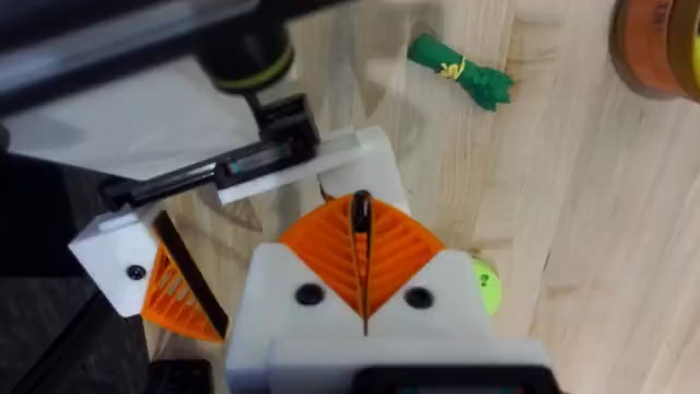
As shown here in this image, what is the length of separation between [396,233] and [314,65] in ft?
0.74

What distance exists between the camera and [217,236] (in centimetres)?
41.1

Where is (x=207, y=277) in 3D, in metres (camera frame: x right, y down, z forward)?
(-0.158, 0.092, 0.427)

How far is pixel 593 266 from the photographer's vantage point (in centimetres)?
45.6

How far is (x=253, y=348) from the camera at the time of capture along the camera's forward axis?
0.12m

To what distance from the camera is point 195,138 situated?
0.494 feet

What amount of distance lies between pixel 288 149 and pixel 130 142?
0.219 ft

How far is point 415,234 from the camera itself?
0.17 m

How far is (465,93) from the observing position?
0.37 meters

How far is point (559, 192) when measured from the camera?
0.42 metres

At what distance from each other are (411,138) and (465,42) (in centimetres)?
9.7

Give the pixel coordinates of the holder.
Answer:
(356, 164)

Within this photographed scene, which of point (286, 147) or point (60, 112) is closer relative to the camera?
point (60, 112)

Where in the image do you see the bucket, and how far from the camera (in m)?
[656, 44], 0.303 m

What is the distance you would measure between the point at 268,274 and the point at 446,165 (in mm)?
285

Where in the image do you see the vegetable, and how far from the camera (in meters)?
(459, 71), 0.341 meters

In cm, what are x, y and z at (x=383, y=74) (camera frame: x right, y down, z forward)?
(2.5, -10.4, 35.9)

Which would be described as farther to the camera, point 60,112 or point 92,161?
point 92,161

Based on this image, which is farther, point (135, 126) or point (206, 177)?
point (206, 177)

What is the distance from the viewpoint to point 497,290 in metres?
0.43
